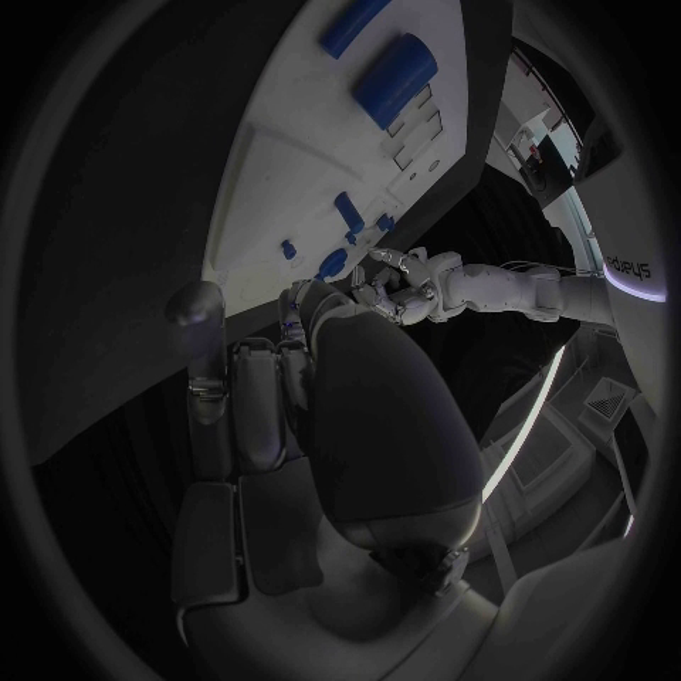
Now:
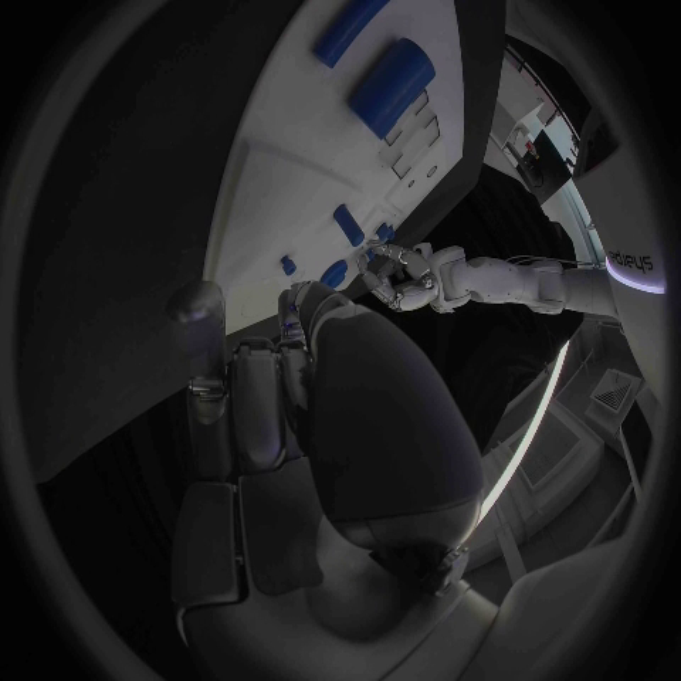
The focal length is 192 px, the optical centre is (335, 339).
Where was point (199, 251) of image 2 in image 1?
[201, 232]
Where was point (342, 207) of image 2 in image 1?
[343, 195]
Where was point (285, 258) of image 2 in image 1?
[286, 243]
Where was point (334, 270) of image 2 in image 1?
[333, 258]
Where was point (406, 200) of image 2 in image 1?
[407, 193]
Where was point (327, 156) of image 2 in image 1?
[329, 144]
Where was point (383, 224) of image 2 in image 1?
[384, 215]
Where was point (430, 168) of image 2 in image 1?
[432, 162]
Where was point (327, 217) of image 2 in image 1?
[328, 204]
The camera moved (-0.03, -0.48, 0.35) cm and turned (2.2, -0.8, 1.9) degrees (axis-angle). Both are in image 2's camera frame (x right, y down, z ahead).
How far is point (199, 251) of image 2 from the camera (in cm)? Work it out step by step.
Match in image 1: (201, 232)
Lens distortion: too large to triangulate
Depth by eye ≈ 12.7 cm
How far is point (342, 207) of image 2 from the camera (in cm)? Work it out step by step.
Match in image 1: (343, 195)
Lens distortion: too large to triangulate
Depth by eye ≈ 17.9 cm
